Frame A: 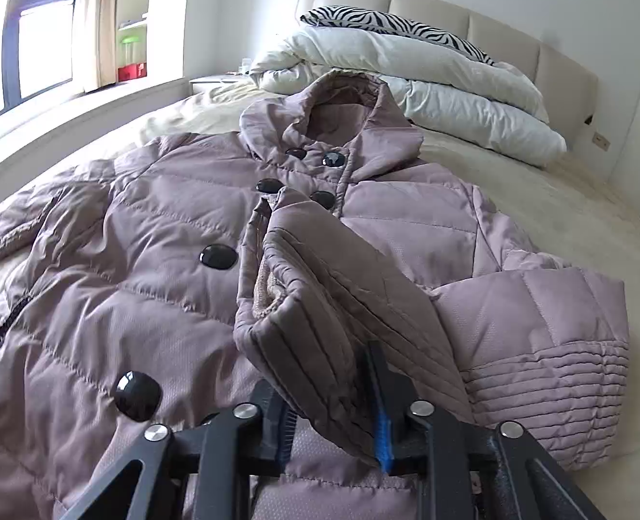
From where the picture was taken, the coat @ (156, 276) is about 17.2cm away.
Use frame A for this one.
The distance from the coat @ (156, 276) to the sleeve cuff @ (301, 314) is 13.5cm.
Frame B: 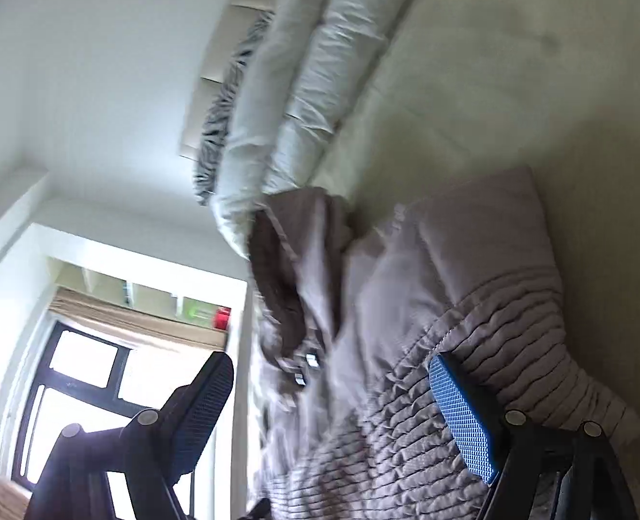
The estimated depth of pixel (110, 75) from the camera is 120.0cm.
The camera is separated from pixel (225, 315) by 223.3cm.
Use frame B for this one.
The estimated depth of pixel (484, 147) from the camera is 18.6cm.
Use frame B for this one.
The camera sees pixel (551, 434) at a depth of 5.2cm.
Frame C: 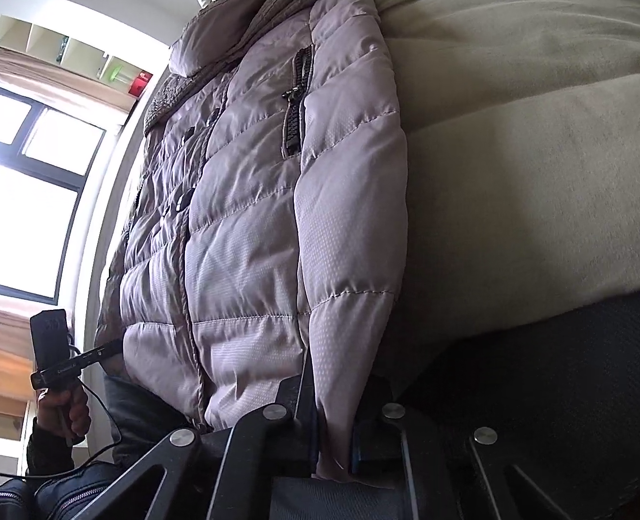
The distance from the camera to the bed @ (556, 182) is 9.9cm.
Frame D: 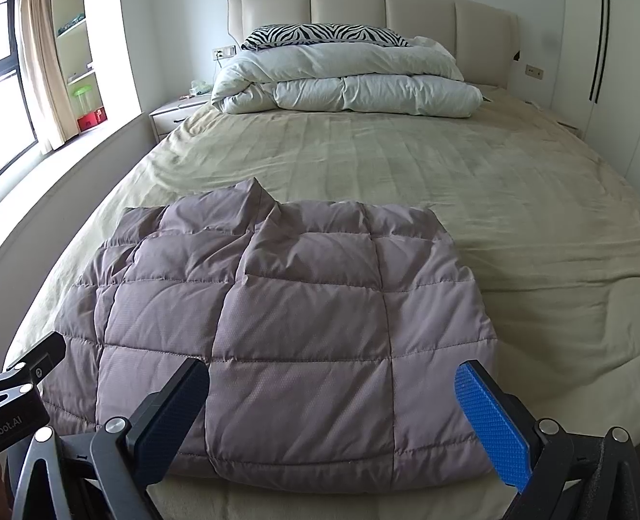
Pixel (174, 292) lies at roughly 25.1cm from the camera.
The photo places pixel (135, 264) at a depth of 29.1cm.
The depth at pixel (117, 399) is 20.0cm.
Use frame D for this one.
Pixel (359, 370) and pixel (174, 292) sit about 17.6cm from each other.
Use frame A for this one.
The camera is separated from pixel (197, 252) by 19.6cm.
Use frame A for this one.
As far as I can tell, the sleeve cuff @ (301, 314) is 8.2cm from the camera.
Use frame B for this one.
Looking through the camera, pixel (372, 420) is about 15.4cm away.
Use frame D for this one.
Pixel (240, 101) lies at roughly 93.1cm from the camera.
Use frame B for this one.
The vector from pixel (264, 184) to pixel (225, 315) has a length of 170.8cm.
